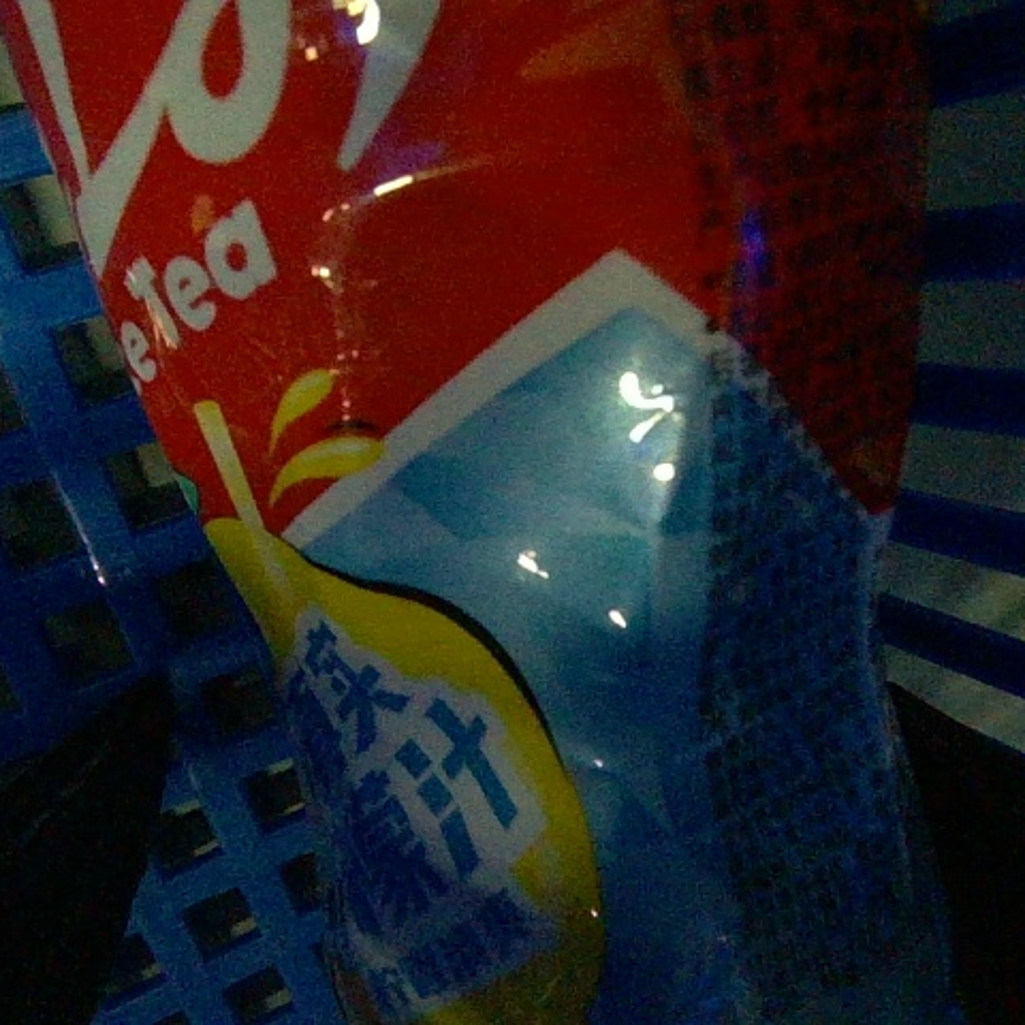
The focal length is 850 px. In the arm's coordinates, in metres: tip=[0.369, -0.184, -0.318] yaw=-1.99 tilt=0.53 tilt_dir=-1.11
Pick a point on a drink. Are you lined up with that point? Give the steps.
Drink: pixel (464, 426)
Where the gripper would land: (507, 713)
Error right in the image ≈ -0.021 m
Error up in the image ≈ 0.035 m
Image right, in the arm's axes = (cos(yaw), sin(yaw)) = (cos(-1.99), sin(-1.99)) = (-0.407, -0.913)
Image up, in the arm's axes = (-sin(yaw), cos(yaw)) = (0.913, -0.407)
Move = error right × image right + error up × image up = -0.021 × (-0.407, -0.913) + 0.035 × (0.913, -0.407) = (0.041, 0.005) m
Goal = tip + move = (0.369, -0.184) + (0.041, 0.005) = (0.410, -0.179) m
Length of the move = √(0.041² + 0.005²) = 0.041 m
Lined up (within 0.02 m)? 0.041 ≥ 0.02, so no
